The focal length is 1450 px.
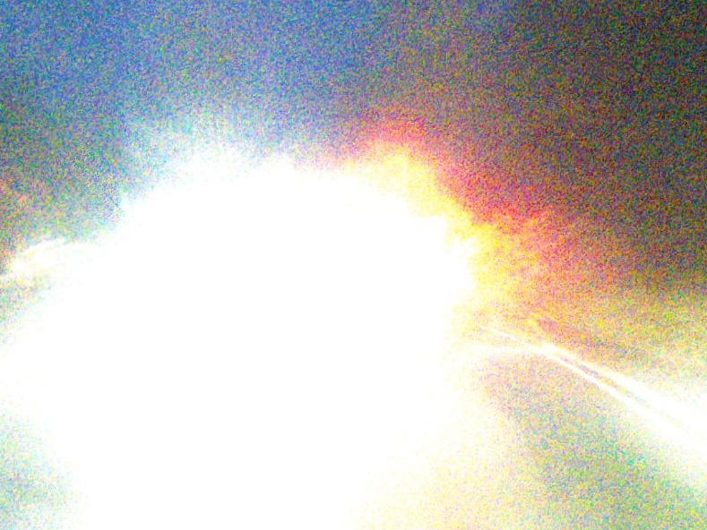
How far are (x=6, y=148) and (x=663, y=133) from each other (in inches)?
1099

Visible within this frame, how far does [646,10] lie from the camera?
3458 centimetres

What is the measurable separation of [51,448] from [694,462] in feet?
17.3

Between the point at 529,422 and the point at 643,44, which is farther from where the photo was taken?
the point at 643,44

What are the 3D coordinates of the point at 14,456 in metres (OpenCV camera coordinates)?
(-2.63, 1.43, 11.78)

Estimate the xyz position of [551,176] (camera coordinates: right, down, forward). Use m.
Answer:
(7.31, -3.11, 53.20)

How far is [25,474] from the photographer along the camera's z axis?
423 inches

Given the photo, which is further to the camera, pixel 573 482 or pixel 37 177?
pixel 37 177

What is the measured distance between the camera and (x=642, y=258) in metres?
35.1

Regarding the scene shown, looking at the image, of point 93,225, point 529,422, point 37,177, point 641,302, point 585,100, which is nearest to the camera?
point 529,422

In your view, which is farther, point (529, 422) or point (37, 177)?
point (37, 177)

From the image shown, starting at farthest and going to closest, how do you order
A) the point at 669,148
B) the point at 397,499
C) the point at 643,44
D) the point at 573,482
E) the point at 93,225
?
1. the point at 93,225
2. the point at 669,148
3. the point at 643,44
4. the point at 573,482
5. the point at 397,499

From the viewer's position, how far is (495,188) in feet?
212

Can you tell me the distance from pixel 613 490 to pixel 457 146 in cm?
6156

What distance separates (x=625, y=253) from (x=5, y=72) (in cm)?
3159

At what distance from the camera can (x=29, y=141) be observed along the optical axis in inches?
2228

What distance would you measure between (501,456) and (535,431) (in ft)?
5.67

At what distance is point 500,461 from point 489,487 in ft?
4.13

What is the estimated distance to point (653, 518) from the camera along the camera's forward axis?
898 cm

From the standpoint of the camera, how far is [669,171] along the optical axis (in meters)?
36.2

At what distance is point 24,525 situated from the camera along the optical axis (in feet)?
29.5

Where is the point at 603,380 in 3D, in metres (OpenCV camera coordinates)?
(3.20, 1.41, 18.35)

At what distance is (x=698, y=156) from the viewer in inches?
1295
